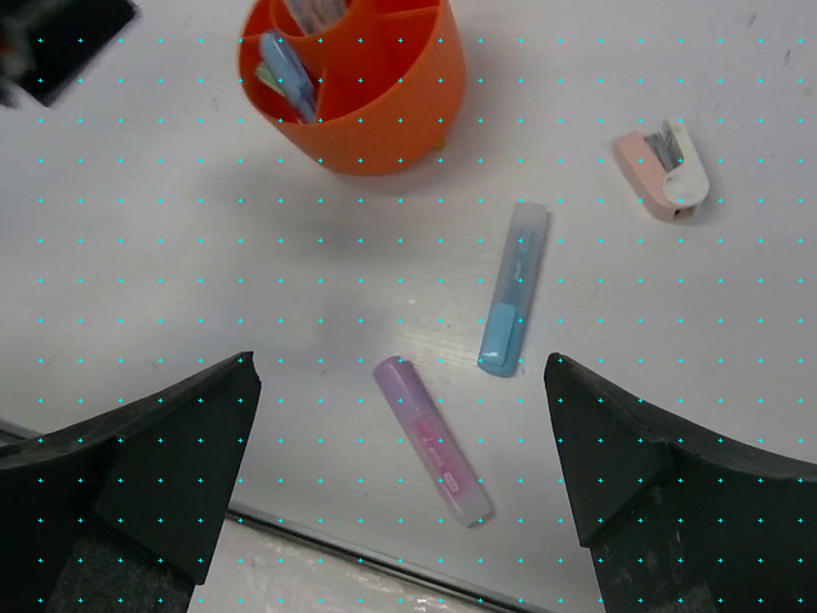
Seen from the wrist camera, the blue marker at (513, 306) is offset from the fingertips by 7 centimeters to the right.
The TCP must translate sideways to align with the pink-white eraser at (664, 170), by 16 centimeters to the right.
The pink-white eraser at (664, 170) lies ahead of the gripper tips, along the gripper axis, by 18 centimeters.
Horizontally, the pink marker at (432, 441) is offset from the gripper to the right.
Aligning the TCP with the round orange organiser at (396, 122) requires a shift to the left.
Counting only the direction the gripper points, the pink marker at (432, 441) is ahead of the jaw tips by 6 centimeters.
